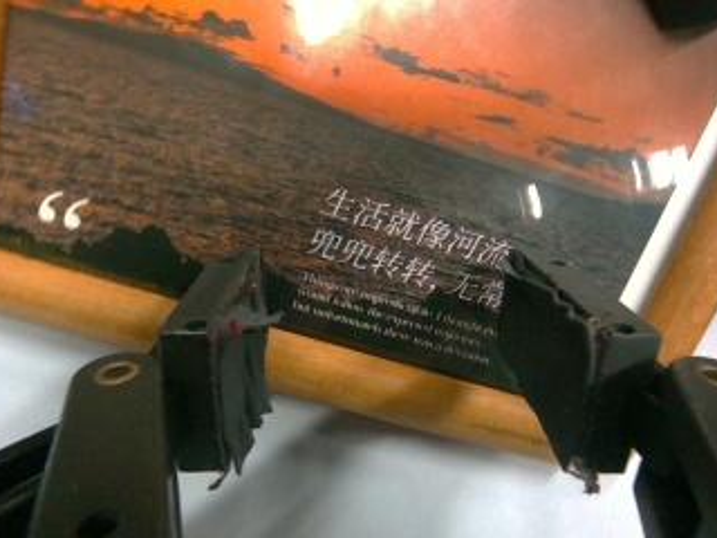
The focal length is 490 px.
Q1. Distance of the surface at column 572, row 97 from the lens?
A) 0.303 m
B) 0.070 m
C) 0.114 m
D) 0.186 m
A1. C

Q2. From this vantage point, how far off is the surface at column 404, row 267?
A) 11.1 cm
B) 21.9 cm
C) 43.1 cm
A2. A

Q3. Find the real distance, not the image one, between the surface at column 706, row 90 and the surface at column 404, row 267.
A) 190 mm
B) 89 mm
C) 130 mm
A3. B

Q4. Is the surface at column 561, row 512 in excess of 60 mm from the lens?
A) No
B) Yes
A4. B

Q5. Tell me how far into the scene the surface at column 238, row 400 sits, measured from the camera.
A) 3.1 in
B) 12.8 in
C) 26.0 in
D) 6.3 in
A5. A

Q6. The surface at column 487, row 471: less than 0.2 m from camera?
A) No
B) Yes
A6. B

